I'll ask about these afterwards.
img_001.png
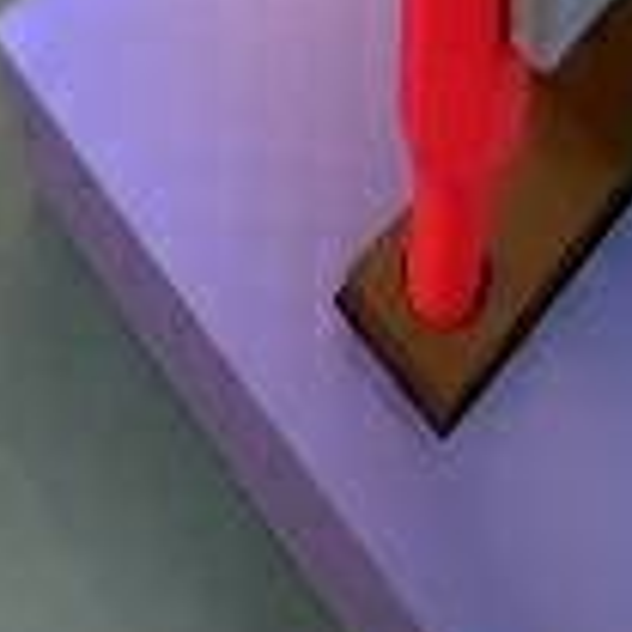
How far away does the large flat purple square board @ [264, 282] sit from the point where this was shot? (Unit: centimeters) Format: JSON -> {"answer_cm": 21.0}
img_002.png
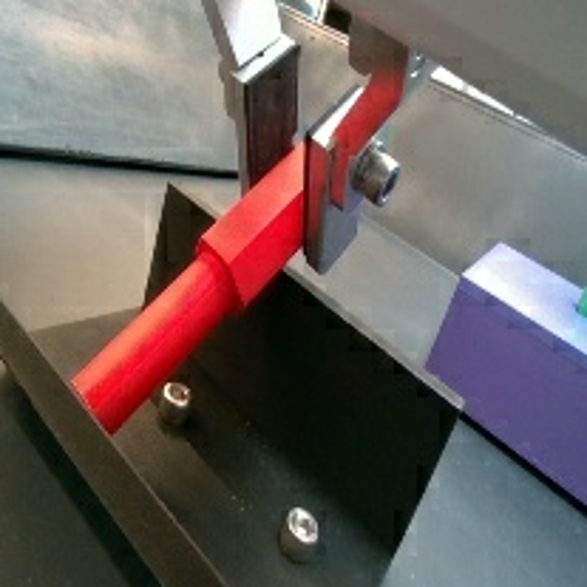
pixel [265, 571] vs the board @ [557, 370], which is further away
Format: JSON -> {"answer": "board @ [557, 370]"}
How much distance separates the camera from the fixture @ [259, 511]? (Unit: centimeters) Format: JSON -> {"answer_cm": 12.5}
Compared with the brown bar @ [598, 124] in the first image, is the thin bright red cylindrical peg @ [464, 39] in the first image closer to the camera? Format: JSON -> {"answer": true}
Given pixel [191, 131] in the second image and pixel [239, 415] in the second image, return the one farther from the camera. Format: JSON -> {"answer": "pixel [191, 131] in the second image"}
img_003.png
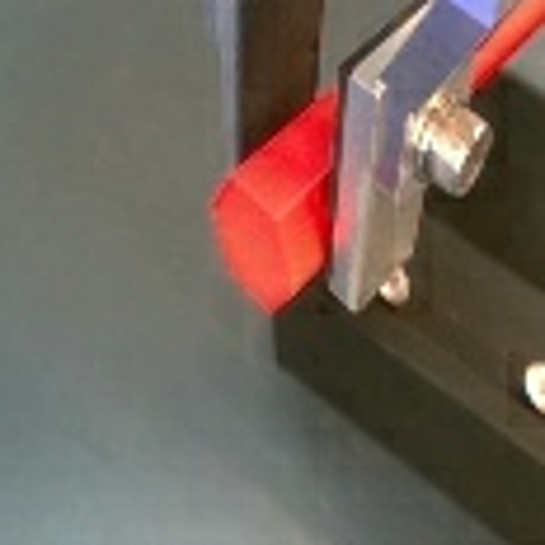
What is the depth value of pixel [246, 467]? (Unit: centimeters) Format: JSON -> {"answer_cm": 21.9}
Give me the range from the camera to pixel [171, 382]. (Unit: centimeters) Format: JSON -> {"answer_cm": 23.1}
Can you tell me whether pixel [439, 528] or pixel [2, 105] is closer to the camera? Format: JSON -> {"answer": "pixel [439, 528]"}
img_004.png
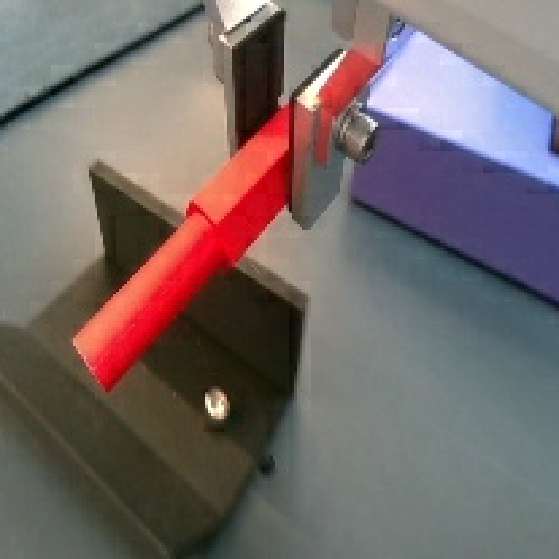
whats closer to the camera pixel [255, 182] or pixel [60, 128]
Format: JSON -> {"answer": "pixel [255, 182]"}
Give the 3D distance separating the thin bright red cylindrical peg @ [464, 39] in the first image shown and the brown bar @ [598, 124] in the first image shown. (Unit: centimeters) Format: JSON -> {"answer_cm": 8.0}
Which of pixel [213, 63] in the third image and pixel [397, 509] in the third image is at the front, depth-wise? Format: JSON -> {"answer": "pixel [397, 509] in the third image"}
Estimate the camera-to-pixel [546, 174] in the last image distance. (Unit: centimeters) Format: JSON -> {"answer_cm": 21.8}
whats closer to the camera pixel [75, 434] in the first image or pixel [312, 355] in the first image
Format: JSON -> {"answer": "pixel [312, 355] in the first image"}
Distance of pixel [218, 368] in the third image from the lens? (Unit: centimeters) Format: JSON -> {"answer_cm": 23.2}
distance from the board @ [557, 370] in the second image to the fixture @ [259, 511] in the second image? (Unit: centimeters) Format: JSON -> {"answer_cm": 16.7}
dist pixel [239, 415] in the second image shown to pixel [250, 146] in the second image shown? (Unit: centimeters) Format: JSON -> {"answer_cm": 6.9}
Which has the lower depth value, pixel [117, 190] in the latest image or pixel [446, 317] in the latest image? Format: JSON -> {"answer": "pixel [117, 190] in the latest image"}
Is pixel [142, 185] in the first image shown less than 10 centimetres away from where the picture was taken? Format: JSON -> {"answer": false}
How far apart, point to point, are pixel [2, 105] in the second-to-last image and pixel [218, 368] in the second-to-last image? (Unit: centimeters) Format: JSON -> {"answer_cm": 11.5}
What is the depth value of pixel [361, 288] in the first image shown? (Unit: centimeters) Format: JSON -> {"answer_cm": 20.0}
